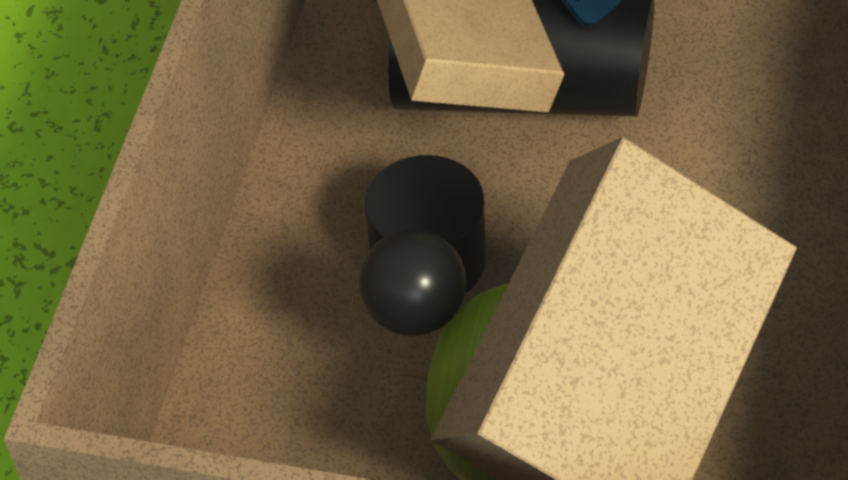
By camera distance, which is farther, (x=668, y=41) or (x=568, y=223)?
(x=668, y=41)

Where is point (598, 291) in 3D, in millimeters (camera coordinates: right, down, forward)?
(58, 17, 634)

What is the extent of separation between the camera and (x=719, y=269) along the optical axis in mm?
650

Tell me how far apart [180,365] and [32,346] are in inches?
2.54

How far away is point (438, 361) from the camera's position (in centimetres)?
69.9

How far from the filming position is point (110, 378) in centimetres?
69.8

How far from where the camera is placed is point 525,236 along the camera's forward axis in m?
0.812

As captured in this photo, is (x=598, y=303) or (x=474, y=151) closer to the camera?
(x=598, y=303)

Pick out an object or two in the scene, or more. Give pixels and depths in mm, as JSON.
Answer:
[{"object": "box", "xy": [617, 328], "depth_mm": 634}]

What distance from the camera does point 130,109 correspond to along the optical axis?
0.869m

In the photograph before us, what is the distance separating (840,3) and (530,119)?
0.159 metres

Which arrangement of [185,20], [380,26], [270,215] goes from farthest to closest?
1. [380,26]
2. [270,215]
3. [185,20]

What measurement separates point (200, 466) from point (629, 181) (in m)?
0.171

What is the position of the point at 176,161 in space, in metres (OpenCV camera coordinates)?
(-0.095, -0.030, 0.738)

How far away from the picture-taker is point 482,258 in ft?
2.603

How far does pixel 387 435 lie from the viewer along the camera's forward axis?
2.479 ft

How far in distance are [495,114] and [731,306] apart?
231 millimetres

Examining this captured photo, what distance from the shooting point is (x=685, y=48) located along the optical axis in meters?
0.873
